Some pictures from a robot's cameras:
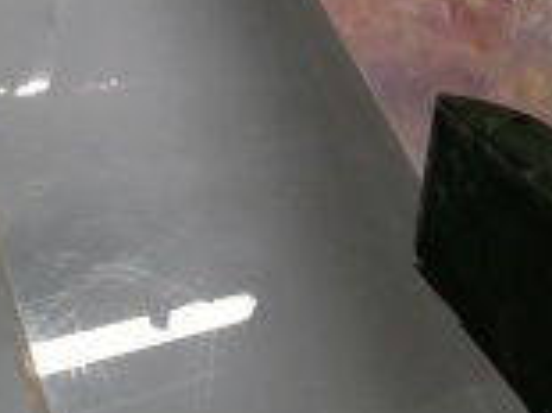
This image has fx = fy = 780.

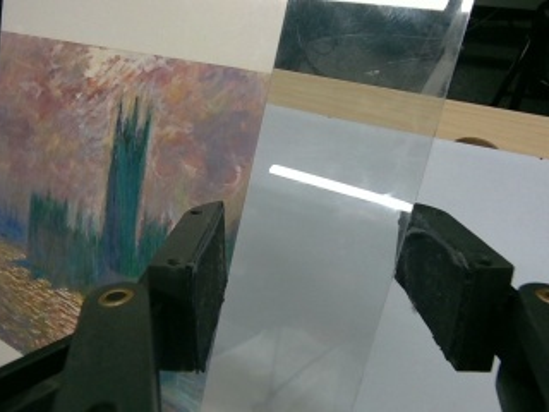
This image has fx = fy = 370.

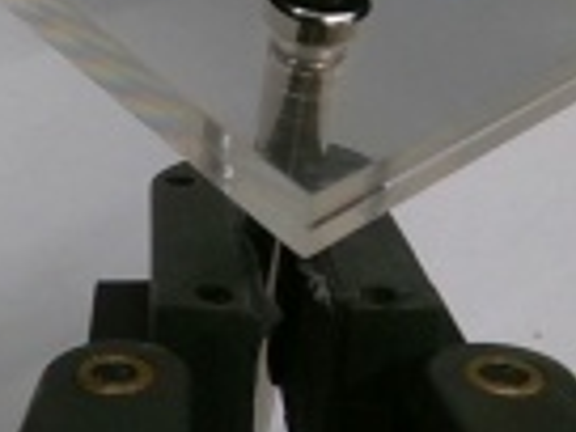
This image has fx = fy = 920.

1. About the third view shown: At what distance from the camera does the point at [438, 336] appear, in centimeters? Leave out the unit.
8.2
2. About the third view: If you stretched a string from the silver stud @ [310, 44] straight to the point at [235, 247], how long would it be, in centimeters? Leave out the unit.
2.1
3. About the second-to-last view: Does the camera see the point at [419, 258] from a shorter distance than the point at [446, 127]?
yes
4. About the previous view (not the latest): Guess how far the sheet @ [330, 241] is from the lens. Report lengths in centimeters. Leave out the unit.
9.2
